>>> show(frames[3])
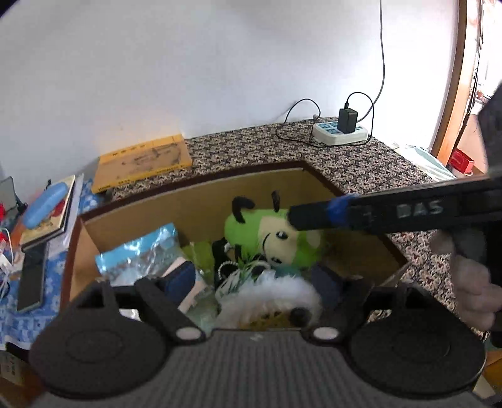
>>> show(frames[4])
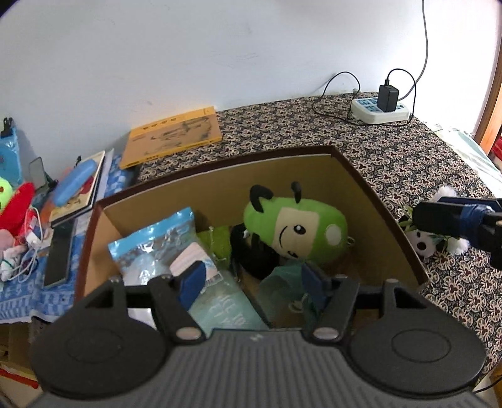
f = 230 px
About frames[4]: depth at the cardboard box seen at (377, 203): 219mm
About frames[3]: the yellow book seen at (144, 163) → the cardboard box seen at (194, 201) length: 306mm
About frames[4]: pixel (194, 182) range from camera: 284mm
